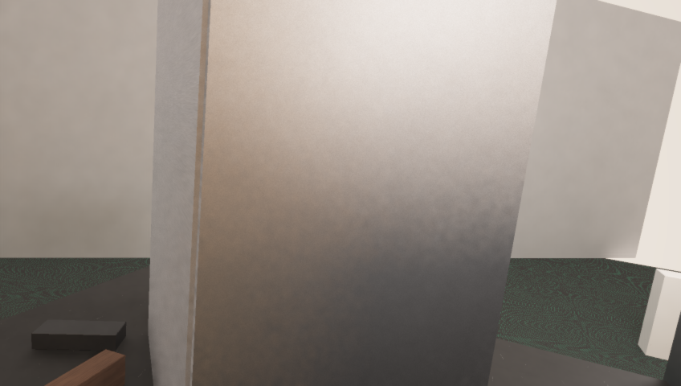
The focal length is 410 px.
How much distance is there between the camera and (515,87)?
0.384 m

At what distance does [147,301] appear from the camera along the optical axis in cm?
82.0

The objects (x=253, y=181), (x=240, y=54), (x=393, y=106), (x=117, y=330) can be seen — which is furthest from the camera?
(x=117, y=330)

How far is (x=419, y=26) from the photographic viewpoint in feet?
1.059

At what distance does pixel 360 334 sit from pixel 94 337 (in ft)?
1.652

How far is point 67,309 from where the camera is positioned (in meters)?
0.760

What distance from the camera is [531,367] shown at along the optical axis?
0.727 m

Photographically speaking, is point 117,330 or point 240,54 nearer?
point 240,54

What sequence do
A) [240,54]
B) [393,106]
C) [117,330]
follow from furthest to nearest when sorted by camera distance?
[117,330], [393,106], [240,54]

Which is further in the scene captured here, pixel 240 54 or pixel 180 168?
pixel 180 168

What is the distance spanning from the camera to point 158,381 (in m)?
0.502

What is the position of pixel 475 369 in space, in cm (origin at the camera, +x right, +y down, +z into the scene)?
(14.5, 18.9, 43.8)

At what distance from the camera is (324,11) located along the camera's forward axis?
28.5cm

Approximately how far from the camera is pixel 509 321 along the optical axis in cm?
261.2

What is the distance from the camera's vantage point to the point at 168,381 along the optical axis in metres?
0.403

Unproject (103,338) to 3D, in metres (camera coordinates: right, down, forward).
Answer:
(-0.371, 0.228, 0.642)

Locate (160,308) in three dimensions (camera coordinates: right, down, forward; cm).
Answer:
(-22.0, 14.1, 49.8)

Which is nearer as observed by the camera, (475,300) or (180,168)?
(180,168)

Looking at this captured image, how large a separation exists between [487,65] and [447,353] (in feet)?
0.918

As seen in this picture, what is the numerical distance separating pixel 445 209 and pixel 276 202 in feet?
0.530

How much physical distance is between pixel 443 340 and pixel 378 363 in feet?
0.250

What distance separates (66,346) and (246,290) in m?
0.519

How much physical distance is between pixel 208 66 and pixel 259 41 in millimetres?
38
